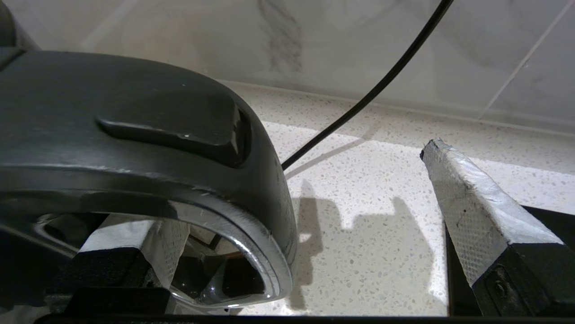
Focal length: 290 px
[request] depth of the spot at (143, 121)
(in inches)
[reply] 2.6 in.
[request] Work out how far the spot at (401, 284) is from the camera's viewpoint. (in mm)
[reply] 256 mm.
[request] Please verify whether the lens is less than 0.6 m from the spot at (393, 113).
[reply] Yes.
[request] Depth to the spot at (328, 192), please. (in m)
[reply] 0.307 m.
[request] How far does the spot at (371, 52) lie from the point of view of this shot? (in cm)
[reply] 26.7 cm.
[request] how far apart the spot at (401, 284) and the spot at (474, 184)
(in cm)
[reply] 20.1 cm.
